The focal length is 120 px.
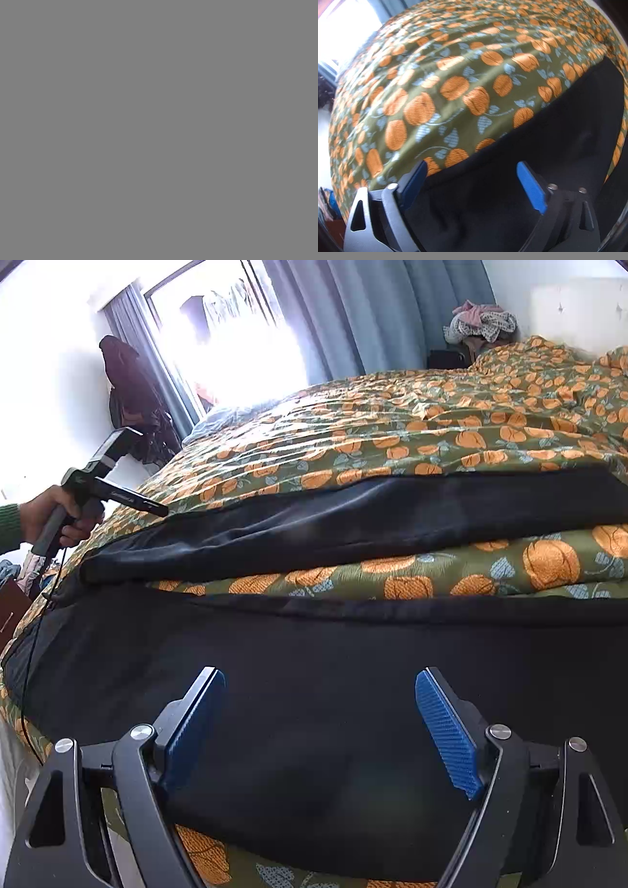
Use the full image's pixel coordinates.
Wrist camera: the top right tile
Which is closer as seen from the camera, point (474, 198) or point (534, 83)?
point (474, 198)

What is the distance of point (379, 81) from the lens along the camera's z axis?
193 millimetres

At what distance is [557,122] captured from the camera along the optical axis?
135mm

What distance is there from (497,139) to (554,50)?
25.2cm

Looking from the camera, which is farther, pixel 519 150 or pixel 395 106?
pixel 395 106

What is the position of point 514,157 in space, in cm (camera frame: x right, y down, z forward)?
(5.0, 3.4, 13.1)

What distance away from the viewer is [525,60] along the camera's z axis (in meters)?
0.17

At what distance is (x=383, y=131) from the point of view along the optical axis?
0.15 meters

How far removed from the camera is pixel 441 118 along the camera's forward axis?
0.15 meters

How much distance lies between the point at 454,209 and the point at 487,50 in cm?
23.2

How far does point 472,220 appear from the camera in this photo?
108 mm

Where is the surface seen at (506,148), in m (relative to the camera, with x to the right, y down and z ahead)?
(0.041, 0.024, 0.135)

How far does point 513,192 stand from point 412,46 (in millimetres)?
360

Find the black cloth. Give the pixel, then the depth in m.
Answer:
[550,135], 0.132 m

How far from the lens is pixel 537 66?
0.17 meters

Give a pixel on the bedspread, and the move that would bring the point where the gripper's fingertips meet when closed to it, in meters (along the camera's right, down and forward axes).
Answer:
(454, 77), offset (-0.025, -0.106, 0.028)

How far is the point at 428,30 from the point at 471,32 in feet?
0.51

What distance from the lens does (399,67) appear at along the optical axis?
0.19 metres

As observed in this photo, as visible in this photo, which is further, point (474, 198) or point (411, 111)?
point (411, 111)
